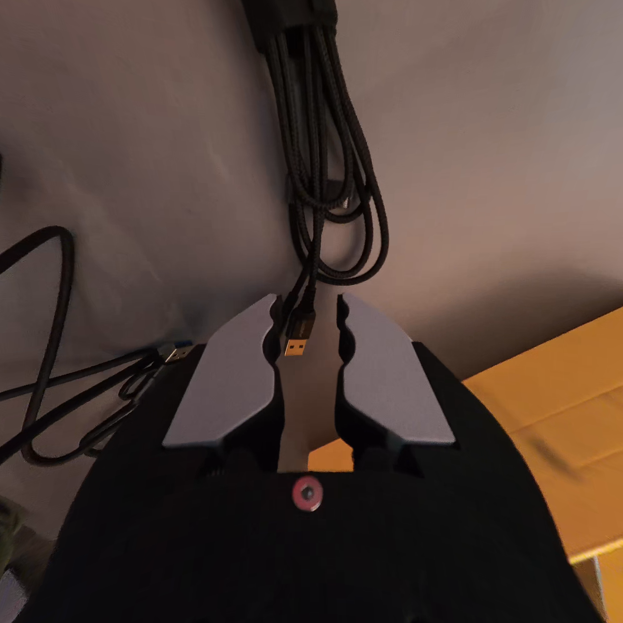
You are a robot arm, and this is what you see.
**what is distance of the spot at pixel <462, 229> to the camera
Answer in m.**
about 0.151 metres

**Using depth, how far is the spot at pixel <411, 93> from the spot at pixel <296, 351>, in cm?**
about 14.4 centimetres

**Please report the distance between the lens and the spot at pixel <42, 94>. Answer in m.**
about 0.115 metres

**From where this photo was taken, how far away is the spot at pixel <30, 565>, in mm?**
about 1106 millimetres

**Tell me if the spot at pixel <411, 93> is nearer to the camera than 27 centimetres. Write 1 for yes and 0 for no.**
1

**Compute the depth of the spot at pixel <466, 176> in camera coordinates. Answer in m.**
about 0.140 metres

